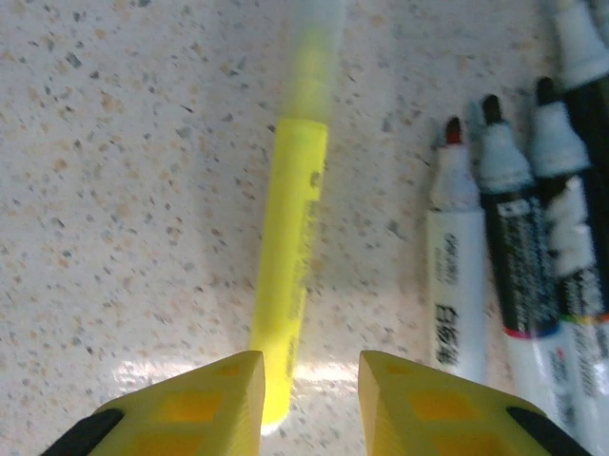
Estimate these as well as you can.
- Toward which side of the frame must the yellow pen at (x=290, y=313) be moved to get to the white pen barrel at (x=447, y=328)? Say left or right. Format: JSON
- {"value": "right"}
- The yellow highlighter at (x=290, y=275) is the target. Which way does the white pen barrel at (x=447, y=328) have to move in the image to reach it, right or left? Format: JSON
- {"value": "left"}
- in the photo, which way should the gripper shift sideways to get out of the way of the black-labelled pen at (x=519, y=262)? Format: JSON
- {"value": "left"}
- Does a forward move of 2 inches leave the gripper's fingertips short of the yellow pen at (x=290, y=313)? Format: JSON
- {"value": false}
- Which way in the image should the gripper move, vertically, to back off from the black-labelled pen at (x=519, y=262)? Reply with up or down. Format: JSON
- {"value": "down"}
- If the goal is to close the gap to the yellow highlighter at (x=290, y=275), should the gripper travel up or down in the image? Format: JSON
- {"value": "up"}
